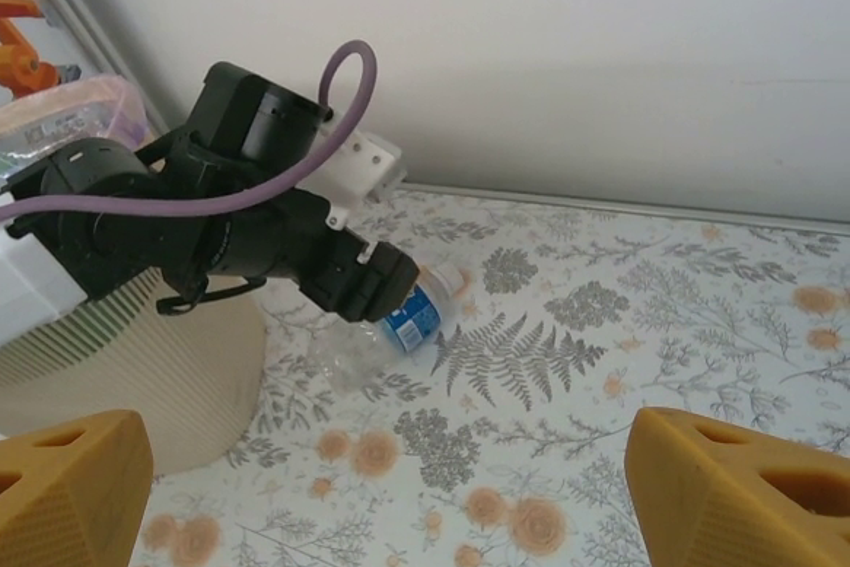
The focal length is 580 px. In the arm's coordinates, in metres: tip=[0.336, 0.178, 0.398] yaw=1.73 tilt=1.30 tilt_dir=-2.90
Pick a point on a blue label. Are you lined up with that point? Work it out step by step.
Blue label: at (414, 324)
Going straight down, the gripper lands: below the picture
Offset right in the picture ≈ -0.072 m
Offset up in the picture ≈ 0.285 m
Picture right, in the arm's axes = (cos(yaw), sin(yaw)) = (cos(1.73), sin(1.73)) = (-0.159, 0.987)
Picture up, in the arm's axes = (-sin(yaw), cos(yaw)) = (-0.987, -0.159)
Move = offset right × picture right + offset up × picture up = -0.072 × (-0.159, 0.987) + 0.285 × (-0.987, -0.159) = (-0.270, -0.116) m
Target = tip + move = (0.336, 0.178) + (-0.270, -0.116) = (0.066, 0.062) m
Distance to move = √((-0.270)² + (-0.116)²) = 0.294 m
Lined up (within 0.02 m)? 0.294 ≥ 0.02, so no
